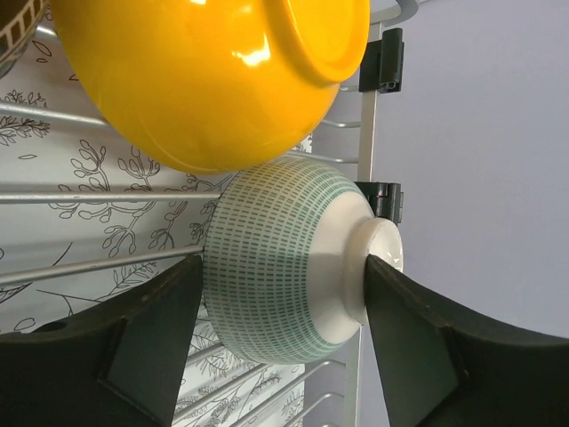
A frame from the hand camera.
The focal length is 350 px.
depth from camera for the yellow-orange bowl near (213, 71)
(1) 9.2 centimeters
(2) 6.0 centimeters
1

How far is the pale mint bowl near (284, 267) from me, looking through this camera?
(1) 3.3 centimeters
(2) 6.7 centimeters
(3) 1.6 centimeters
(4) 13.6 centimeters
4

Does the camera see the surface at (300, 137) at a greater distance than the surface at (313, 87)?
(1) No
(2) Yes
2

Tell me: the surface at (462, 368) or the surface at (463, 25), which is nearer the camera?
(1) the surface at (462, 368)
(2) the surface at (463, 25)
1

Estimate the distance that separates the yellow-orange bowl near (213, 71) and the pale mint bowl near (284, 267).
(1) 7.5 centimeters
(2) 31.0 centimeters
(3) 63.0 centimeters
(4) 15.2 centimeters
1

